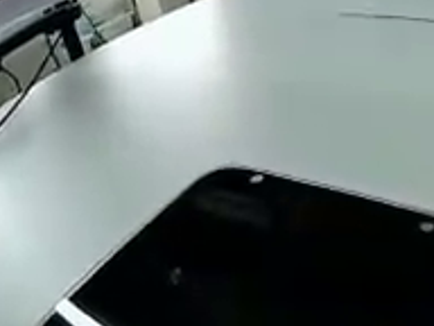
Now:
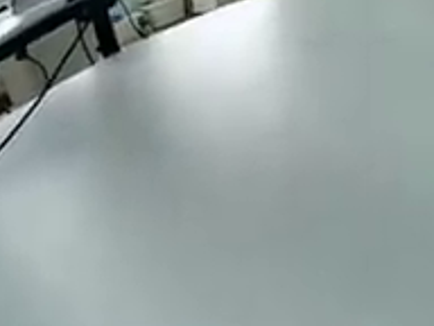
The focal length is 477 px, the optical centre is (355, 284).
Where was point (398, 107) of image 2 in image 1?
[306, 54]
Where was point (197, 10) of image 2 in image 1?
[146, 21]
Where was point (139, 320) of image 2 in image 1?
[133, 174]
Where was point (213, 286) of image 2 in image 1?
[181, 150]
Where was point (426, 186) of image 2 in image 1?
[317, 88]
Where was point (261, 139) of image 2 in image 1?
[209, 83]
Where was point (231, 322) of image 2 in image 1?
[192, 161]
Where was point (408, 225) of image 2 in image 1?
[302, 106]
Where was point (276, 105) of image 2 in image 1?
[220, 64]
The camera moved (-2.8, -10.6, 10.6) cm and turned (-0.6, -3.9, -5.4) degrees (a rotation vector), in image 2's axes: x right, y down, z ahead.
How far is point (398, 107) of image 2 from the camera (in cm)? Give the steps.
In image 1: (306, 54)
Lens distortion: too large to triangulate
Depth ≈ 30.8 cm
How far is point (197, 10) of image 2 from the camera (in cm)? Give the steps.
In image 1: (146, 21)
Lens distortion: too large to triangulate
Depth ≈ 406.1 cm
